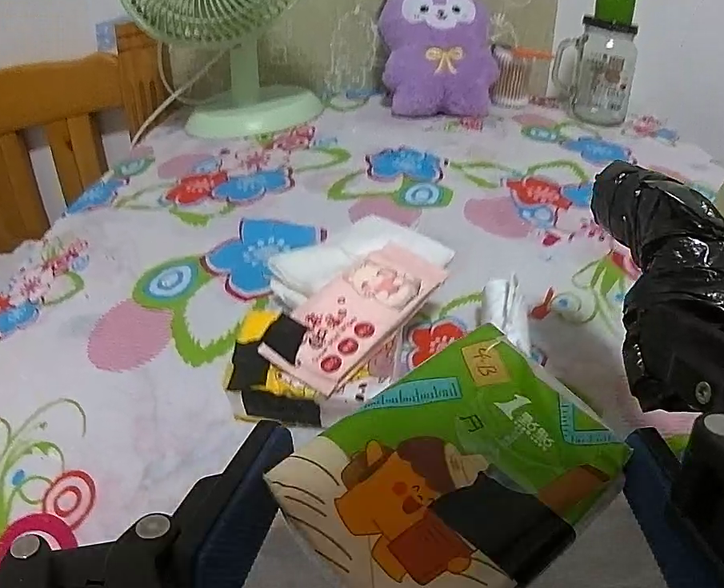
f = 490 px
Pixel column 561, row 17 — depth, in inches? Close to 23.2 inches.
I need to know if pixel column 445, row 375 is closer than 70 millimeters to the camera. No
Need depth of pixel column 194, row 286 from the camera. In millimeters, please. About 296 millimeters from the camera.
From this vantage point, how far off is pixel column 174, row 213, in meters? Maybe 0.377 meters.
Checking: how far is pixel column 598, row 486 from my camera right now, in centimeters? That's 9.1 centimeters.
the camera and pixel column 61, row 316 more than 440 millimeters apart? No
